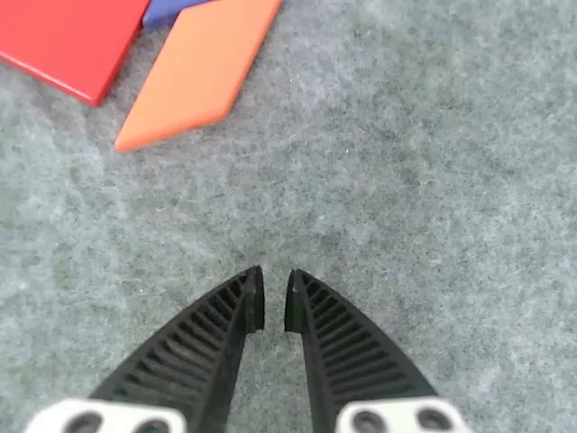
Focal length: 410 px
(1) What's the depth to the orange parallelogram seen at column 199, row 73?
Solution: 128 millimeters
(2) Looking at this photo, what's the depth of pixel column 492, row 263?
Solution: 148 millimeters
(3) I want to know how far pixel column 61, row 299 is from the camera.
Solution: 126 millimeters
(4) I need to know: is pixel column 313, row 81 over 290 millimeters from the camera? (Y/N)
Solution: N
